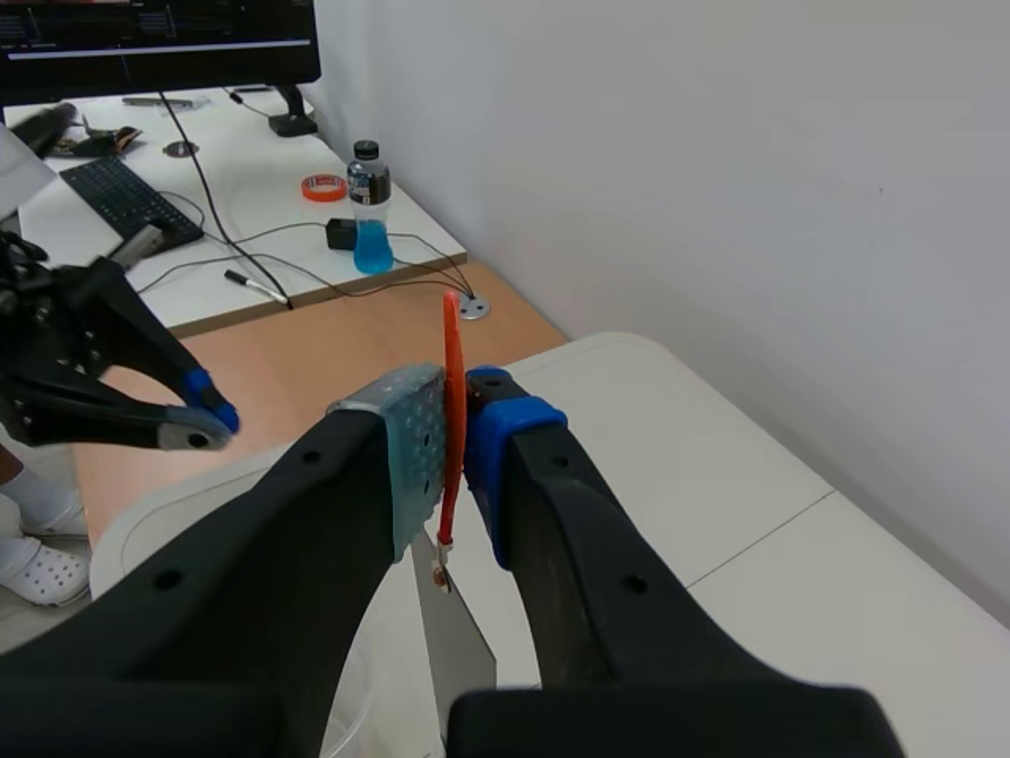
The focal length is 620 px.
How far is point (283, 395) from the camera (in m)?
0.86
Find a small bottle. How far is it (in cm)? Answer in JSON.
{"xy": [370, 185], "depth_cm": 97.5}
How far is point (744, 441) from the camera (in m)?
0.58
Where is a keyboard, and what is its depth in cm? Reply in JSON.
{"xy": [128, 204], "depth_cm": 114.9}
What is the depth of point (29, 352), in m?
0.25
